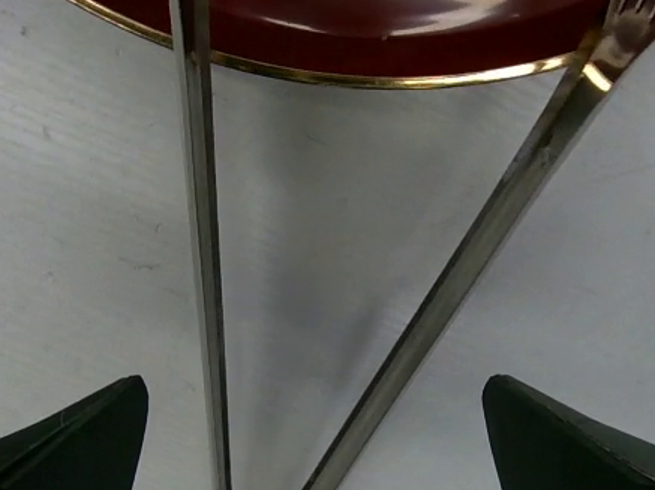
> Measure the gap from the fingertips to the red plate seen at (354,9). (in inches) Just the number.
3.6
